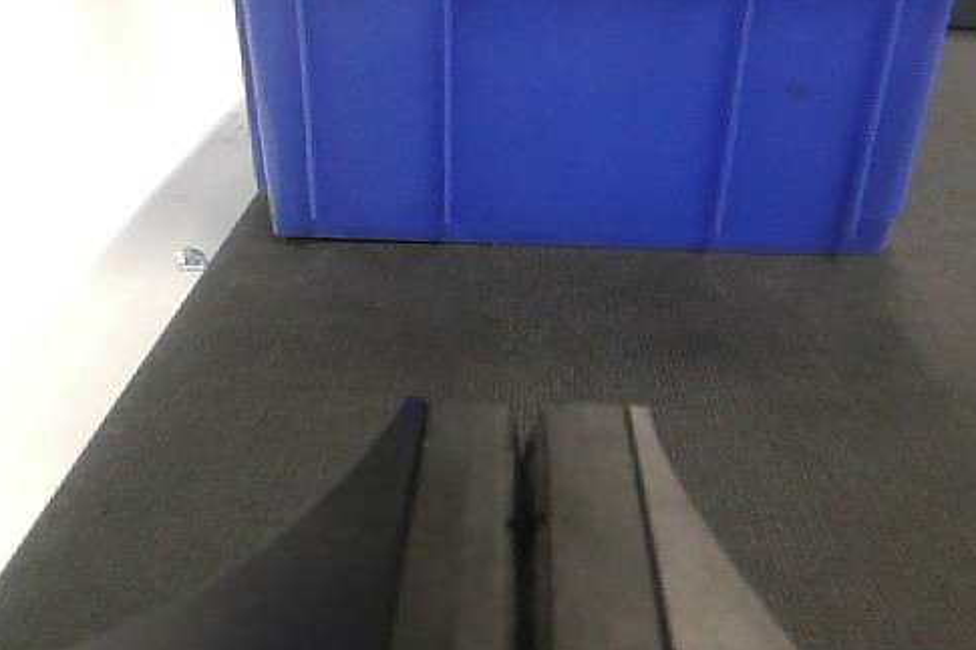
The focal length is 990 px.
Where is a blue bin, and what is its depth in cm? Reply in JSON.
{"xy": [586, 41], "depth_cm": 45.5}
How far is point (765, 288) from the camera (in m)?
0.47
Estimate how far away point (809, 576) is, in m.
0.30
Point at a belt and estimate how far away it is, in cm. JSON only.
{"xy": [888, 423], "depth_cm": 37.5}
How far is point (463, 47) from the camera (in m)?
0.46
